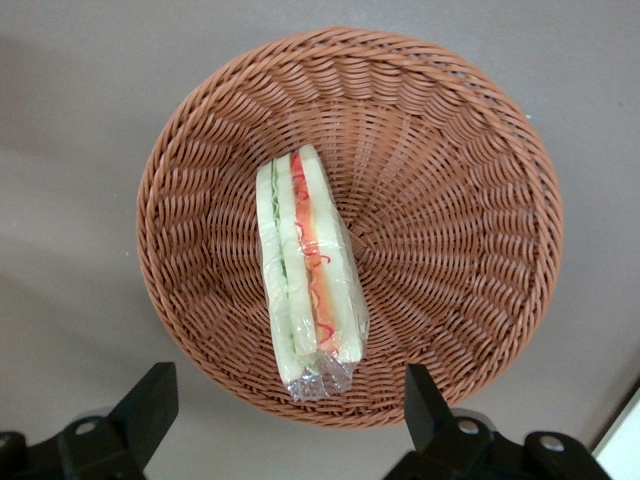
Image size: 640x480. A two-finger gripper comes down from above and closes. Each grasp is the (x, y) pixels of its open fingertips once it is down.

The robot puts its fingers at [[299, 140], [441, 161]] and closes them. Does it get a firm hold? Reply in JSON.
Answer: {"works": false, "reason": "misses"}

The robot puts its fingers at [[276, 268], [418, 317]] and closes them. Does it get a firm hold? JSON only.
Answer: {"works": false, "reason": "slips"}

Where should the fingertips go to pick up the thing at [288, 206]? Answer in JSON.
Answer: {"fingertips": [[247, 308], [372, 278]]}

